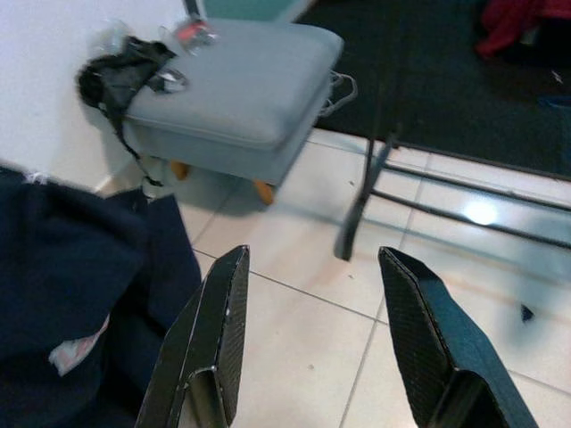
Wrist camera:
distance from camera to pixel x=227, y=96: 86 cm
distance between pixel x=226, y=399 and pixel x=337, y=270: 87 cm
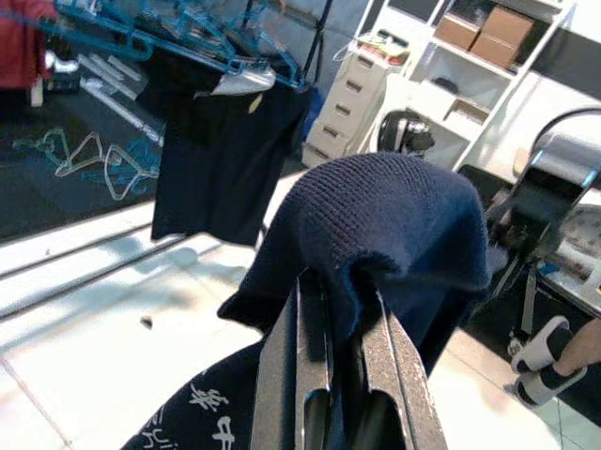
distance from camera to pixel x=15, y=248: 101 cm
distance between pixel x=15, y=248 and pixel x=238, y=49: 79 cm
